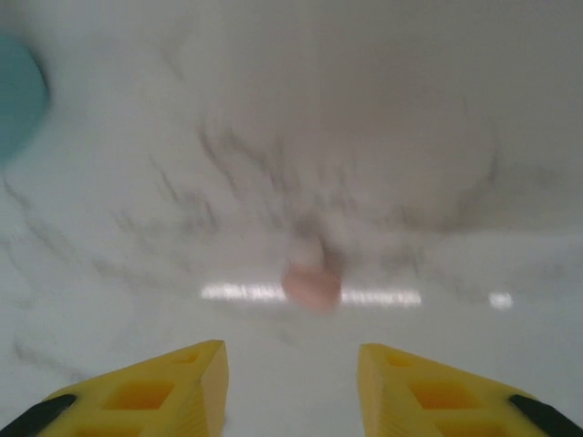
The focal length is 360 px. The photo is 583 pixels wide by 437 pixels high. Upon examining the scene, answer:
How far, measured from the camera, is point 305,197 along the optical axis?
122 mm

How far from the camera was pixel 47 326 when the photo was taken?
0.614 feet

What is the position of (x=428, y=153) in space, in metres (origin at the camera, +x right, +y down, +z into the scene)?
(0.041, -0.019, 0.106)

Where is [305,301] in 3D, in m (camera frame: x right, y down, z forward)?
(0.005, 0.028, 0.123)

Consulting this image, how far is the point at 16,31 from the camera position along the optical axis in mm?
127

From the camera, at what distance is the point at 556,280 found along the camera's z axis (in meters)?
0.110

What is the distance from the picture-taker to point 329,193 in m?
0.119

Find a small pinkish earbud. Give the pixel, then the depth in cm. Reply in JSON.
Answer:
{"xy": [311, 286], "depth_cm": 12.0}

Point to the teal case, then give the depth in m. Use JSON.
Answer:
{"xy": [13, 99], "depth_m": 0.117}

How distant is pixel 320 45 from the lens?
0.103m

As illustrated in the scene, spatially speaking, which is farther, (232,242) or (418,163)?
(232,242)

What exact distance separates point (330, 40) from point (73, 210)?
0.411ft

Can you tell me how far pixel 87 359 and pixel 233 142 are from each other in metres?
0.151

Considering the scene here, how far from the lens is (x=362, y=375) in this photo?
0.087 meters

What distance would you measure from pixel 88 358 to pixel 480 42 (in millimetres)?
220

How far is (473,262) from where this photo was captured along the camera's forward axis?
0.115 metres

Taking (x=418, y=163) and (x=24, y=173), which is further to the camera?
(x=24, y=173)

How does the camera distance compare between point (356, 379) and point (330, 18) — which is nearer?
point (330, 18)

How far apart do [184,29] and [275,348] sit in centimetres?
12.4
